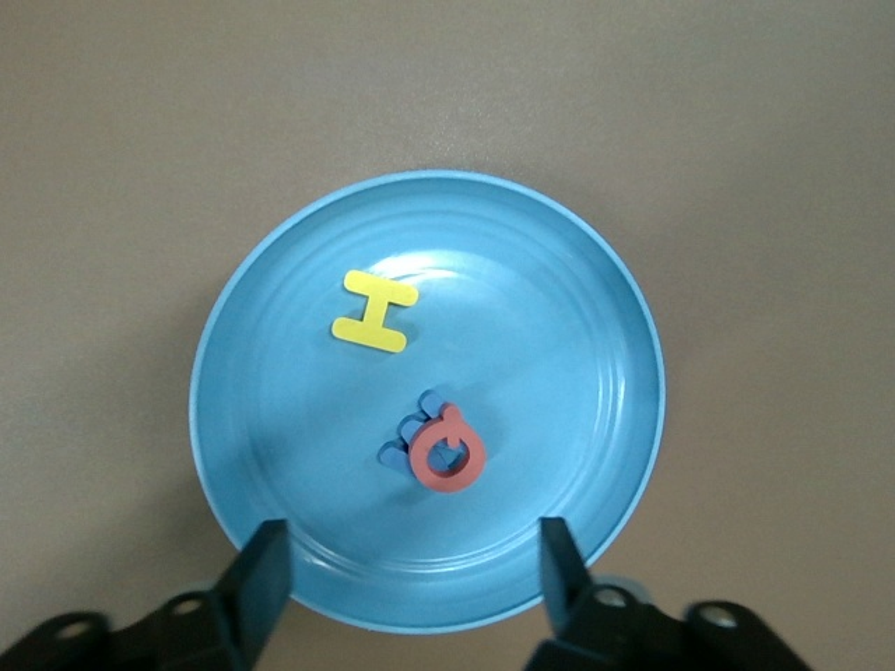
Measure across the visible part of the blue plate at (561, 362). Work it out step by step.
Physical size ≈ 19.5 cm
Edge pixels: (256, 248), (601, 552)
Apparent size = √((601 − 256)² + (552 − 248)²) = 460 px
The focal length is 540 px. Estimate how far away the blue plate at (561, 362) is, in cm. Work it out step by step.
Distance = focal length × physical size / apparent size = 540 × 19.5 / 460 = 22.9 cm
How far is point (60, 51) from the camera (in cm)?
20.8
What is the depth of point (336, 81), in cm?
22.4
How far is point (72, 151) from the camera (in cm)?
21.4
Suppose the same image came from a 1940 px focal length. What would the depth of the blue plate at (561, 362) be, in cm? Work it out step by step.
Distance = focal length × physical size / apparent size = 1940 × 19.5 / 460 = 82.2 cm
